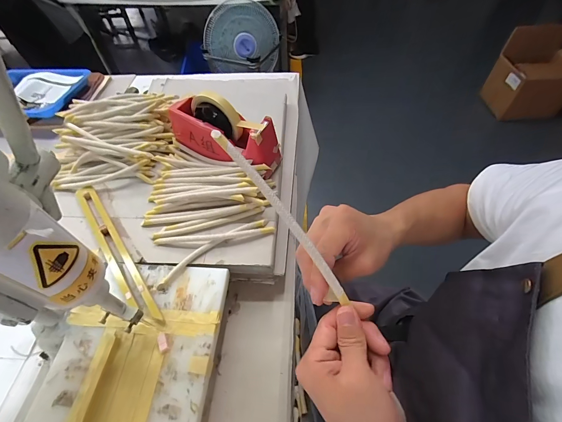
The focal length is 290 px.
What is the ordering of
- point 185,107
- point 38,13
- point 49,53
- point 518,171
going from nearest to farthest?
1. point 518,171
2. point 185,107
3. point 38,13
4. point 49,53

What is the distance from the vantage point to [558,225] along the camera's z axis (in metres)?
0.242

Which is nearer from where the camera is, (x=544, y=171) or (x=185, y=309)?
(x=544, y=171)

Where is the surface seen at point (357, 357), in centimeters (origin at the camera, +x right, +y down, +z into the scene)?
(6.2, 11.9, 23.5)

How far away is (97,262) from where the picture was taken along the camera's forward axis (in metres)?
0.274

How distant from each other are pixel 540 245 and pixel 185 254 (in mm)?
421

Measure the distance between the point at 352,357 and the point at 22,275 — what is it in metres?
0.260

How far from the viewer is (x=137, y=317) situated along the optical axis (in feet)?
1.144

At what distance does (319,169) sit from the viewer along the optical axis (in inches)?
82.83

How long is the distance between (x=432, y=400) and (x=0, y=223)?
398 millimetres

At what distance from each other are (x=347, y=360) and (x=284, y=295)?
24.0 cm

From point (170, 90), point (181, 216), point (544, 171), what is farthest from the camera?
point (170, 90)

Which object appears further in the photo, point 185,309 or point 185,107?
point 185,107

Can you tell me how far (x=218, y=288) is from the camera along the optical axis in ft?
1.351

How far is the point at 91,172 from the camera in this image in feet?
1.766

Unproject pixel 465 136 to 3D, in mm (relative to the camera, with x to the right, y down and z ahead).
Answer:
(1184, -479, 1856)

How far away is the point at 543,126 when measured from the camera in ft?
5.594

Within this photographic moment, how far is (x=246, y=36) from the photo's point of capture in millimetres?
1462

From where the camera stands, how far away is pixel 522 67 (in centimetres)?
159.1

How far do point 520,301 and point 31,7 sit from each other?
201.9 centimetres

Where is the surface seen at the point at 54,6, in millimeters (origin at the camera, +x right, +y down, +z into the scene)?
(-1096, -991, 1402)

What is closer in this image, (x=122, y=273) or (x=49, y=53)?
(x=122, y=273)

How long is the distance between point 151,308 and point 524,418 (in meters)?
0.391
